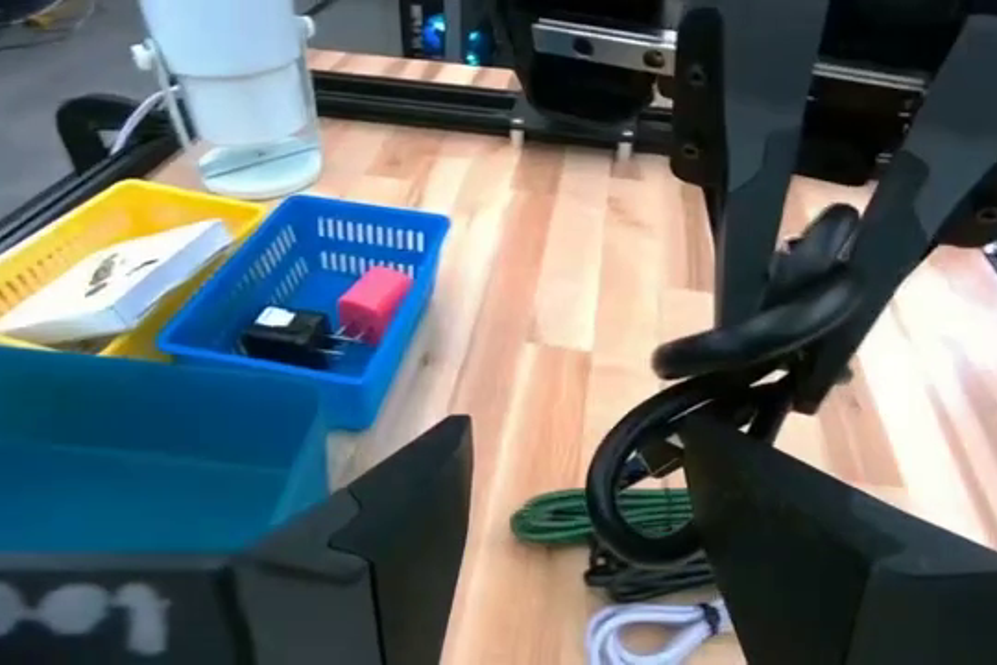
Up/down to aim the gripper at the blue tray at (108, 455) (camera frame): Down.
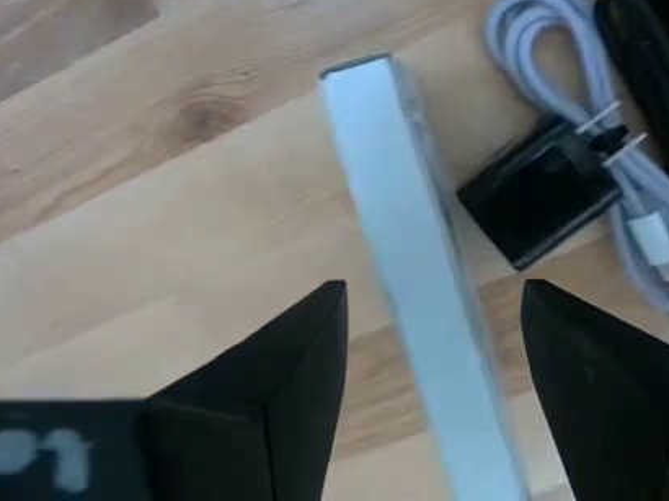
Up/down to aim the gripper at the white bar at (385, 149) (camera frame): Up.
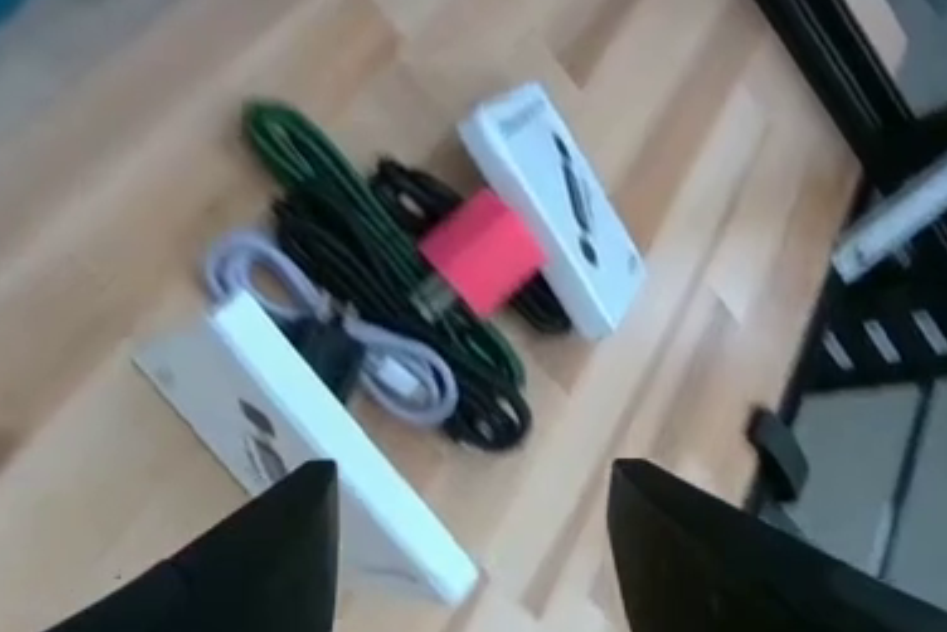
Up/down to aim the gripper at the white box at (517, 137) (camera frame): Up.
